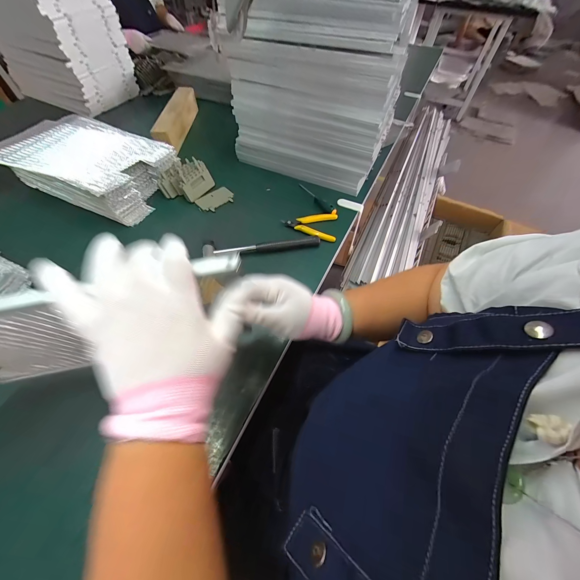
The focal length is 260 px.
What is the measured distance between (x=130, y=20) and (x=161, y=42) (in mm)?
152

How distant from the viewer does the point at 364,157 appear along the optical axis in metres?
0.557

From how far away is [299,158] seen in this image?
62.0 cm

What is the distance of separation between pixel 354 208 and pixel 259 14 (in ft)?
1.304

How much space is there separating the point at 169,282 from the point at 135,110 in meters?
1.033

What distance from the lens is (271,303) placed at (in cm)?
30.3

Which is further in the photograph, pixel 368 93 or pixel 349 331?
pixel 368 93

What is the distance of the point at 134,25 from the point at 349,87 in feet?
4.674

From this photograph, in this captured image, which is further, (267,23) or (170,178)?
(170,178)

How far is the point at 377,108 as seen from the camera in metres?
0.491

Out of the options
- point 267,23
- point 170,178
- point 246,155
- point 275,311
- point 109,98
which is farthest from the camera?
point 109,98

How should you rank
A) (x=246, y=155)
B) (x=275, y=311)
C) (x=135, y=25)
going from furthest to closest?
(x=135, y=25)
(x=246, y=155)
(x=275, y=311)

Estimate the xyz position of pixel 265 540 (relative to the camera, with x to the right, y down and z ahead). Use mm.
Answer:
(-36, 371, 385)

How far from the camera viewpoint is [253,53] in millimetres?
489

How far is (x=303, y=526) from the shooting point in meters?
0.189

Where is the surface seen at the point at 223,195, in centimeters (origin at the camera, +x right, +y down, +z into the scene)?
(-15.7, -22.2, 61.4)

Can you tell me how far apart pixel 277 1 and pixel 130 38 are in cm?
114.8

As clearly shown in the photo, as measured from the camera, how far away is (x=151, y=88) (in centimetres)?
90.1

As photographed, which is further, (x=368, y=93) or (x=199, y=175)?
(x=199, y=175)

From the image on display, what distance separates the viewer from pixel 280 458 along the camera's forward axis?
15.60 inches

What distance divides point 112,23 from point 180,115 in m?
0.383

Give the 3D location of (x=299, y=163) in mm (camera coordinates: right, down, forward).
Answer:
(23, -307, 631)

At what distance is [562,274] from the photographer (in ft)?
0.602
